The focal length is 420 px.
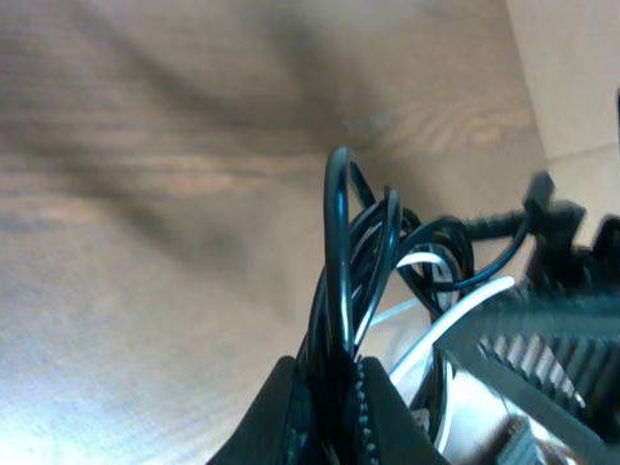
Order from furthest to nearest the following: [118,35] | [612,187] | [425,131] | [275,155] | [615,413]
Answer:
[612,187] > [425,131] > [275,155] > [118,35] > [615,413]

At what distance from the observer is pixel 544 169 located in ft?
2.546

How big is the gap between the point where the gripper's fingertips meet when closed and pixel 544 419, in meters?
0.079

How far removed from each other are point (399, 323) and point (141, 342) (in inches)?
10.57

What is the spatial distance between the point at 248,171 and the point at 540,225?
0.235m

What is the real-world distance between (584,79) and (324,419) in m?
0.851

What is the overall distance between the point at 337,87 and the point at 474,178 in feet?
0.897

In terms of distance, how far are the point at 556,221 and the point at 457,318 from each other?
0.098 m

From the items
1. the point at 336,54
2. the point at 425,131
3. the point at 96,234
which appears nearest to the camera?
the point at 96,234

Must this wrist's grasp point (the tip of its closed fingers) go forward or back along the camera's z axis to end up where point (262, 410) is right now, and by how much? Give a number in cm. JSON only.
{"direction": "back", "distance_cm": 2.6}

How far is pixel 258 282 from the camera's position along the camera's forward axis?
1.141 ft

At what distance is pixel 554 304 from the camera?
4.69 inches

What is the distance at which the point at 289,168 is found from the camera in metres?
0.385

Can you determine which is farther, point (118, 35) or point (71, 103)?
point (118, 35)

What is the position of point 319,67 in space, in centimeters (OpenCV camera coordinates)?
(1.0, -16.8, 42.8)

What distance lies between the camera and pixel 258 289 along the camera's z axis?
34.7 cm

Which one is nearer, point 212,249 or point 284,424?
point 284,424

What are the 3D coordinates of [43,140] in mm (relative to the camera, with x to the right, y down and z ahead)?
(-164, -57, 265)

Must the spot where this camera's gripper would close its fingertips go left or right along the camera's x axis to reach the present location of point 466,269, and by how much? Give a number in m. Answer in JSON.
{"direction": "right", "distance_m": 0.072}

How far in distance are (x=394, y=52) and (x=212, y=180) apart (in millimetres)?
316

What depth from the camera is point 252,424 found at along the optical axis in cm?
6.5

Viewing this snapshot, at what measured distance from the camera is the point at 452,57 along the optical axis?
0.609 m

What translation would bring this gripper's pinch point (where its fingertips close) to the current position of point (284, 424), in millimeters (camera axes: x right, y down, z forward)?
(-8, -4, -30)

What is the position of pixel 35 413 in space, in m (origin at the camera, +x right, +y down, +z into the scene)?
(-0.155, 0.103, 0.243)

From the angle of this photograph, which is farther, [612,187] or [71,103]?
[612,187]

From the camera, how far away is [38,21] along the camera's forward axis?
0.272 meters

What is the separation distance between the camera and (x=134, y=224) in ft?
0.960
